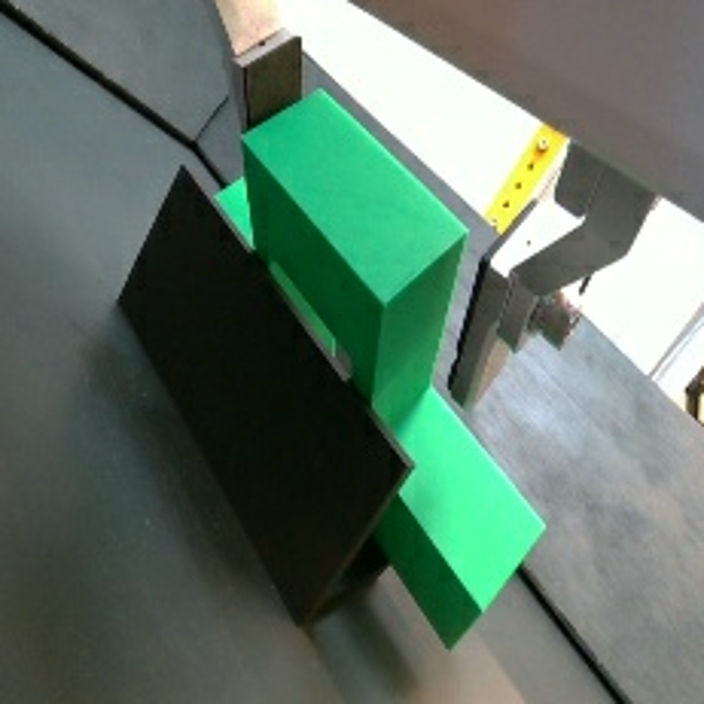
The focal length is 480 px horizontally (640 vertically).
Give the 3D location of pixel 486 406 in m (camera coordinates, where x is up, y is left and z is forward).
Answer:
(-0.033, -0.106, 0.381)

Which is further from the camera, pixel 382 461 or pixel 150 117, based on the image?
pixel 150 117

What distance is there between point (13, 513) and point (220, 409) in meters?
0.067

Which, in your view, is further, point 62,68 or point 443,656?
point 62,68

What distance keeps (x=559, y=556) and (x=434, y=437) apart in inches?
7.51

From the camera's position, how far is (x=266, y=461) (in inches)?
5.73

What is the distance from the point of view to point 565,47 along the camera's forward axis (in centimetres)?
8.0

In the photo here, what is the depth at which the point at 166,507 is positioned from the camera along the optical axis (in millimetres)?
128

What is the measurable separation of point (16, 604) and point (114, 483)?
3.8 cm

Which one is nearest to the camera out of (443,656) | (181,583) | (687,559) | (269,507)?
(181,583)

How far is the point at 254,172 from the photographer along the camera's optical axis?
0.606 ft

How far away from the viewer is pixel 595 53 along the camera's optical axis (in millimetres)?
78

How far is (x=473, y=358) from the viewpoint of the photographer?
0.151 metres

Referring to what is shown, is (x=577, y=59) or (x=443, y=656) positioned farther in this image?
(x=443, y=656)

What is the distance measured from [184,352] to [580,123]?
0.131 metres

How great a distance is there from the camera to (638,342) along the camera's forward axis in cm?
49.3

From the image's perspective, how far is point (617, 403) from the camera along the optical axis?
0.400 meters

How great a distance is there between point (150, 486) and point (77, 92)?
0.996 ft

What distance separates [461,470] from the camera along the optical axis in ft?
0.505

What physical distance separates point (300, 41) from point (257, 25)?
17 millimetres

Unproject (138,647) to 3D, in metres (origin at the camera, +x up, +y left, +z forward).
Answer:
(-0.046, 0.044, 0.096)

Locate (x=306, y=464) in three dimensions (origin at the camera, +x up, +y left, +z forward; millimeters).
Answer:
(-25, 13, 139)

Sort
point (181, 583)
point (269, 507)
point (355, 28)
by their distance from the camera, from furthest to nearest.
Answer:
point (355, 28)
point (269, 507)
point (181, 583)
